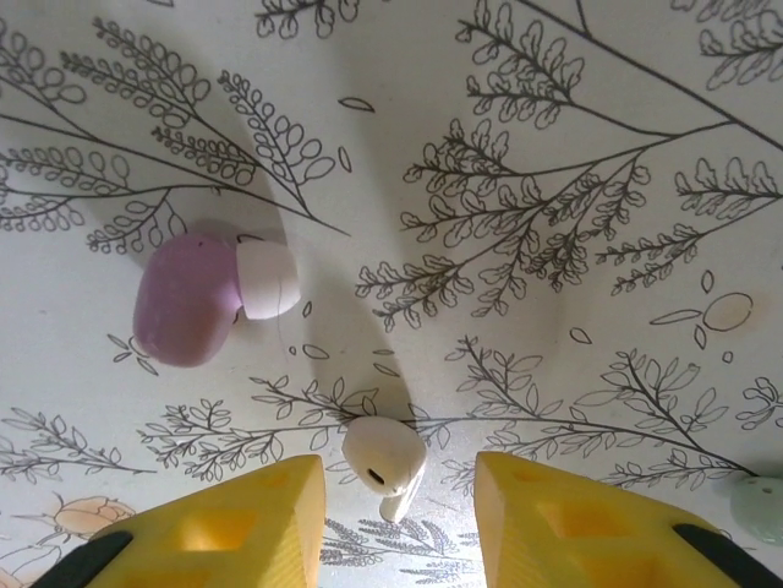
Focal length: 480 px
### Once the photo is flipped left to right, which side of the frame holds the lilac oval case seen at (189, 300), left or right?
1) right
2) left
1

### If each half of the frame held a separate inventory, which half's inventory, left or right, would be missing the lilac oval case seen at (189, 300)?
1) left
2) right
2

